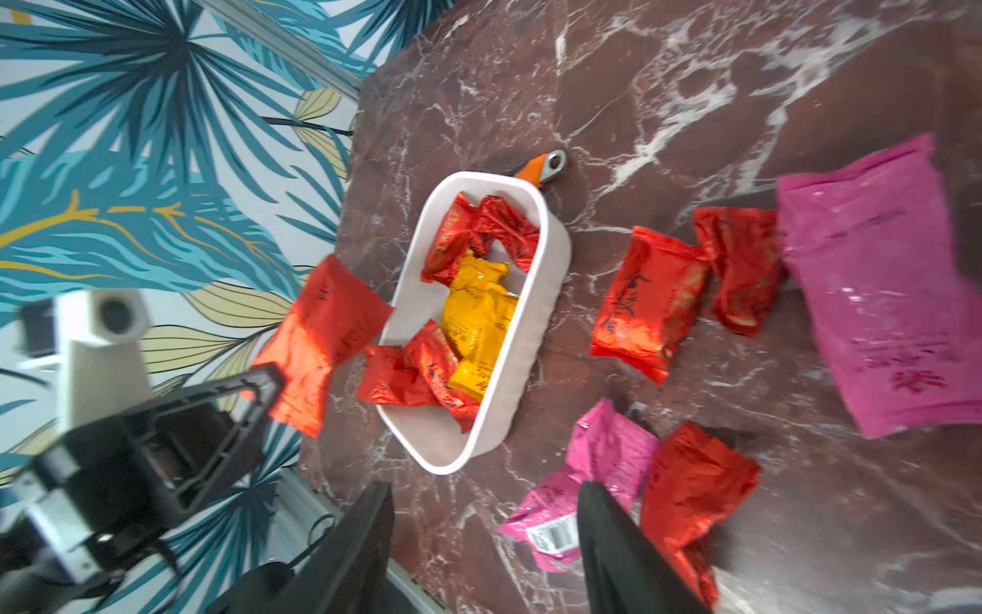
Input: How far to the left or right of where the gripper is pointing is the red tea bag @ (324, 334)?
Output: About 93 mm left, I think.
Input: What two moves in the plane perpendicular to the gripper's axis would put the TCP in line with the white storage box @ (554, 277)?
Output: It's 58 mm right and 23 mm down.
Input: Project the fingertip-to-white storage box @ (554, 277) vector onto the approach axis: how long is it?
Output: Close to 205 mm.
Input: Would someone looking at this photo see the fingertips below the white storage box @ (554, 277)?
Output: Yes.
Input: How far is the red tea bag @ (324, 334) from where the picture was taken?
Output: Approximately 200 mm.
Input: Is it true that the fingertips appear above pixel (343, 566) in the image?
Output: Yes.
